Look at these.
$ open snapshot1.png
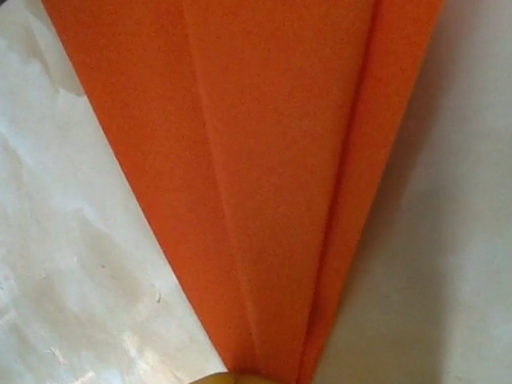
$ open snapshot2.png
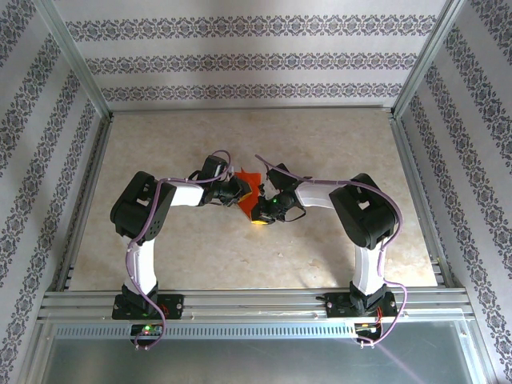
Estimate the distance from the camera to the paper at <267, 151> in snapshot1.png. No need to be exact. roughly 67 mm
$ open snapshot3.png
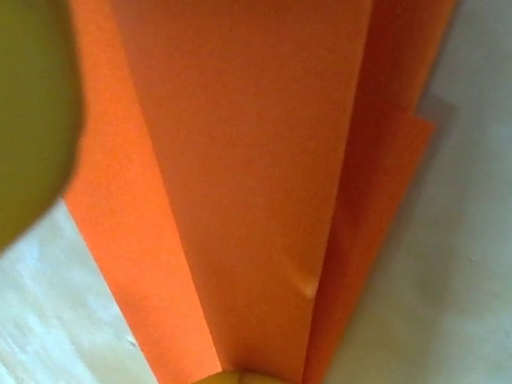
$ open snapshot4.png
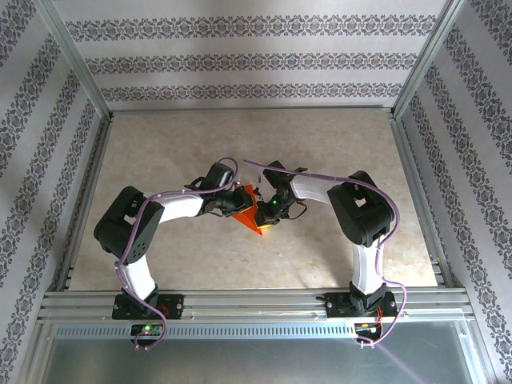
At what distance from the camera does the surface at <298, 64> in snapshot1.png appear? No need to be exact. roughly 59 mm
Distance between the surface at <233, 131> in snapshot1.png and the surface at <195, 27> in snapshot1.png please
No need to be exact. roughly 14 mm
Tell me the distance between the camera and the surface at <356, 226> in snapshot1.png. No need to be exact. roughly 62 mm
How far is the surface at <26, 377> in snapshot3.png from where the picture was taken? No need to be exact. roughly 157 mm
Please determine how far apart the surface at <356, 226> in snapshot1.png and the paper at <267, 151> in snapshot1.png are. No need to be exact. roughly 15 mm
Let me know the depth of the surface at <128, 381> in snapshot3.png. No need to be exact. roughly 118 mm
